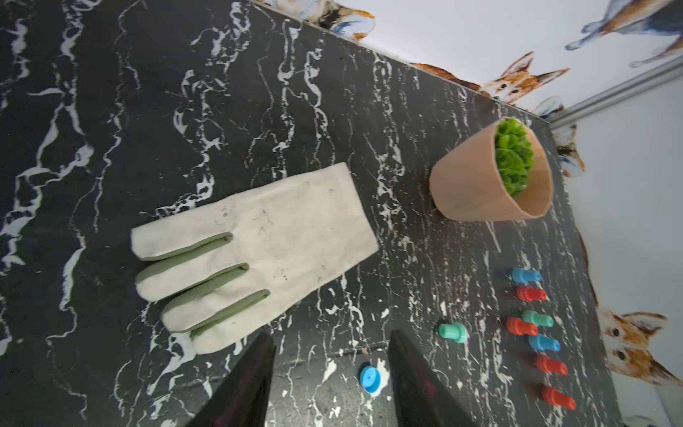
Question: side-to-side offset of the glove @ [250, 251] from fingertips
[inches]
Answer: 3.6 inches to the left, approximately.

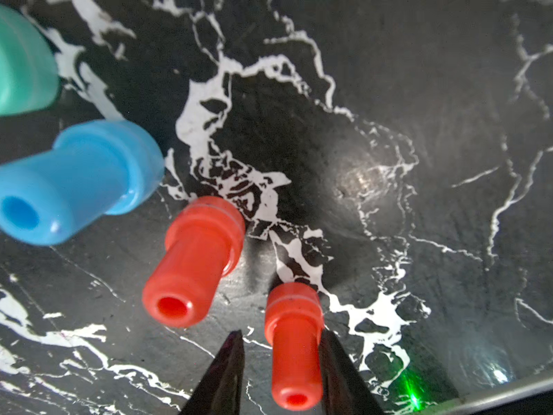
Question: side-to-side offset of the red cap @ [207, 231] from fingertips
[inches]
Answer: 1.0 inches to the left, approximately.

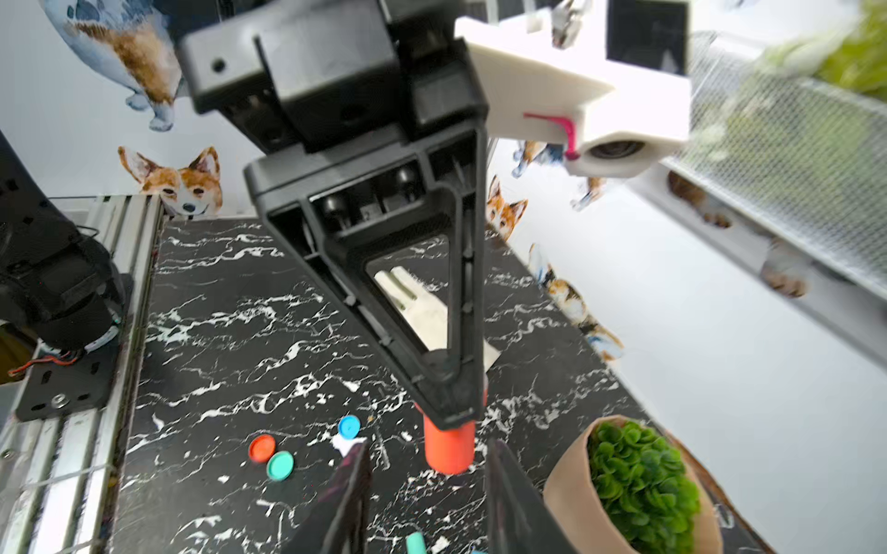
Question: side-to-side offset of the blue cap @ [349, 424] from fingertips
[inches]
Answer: 4.2 inches to the left, approximately.

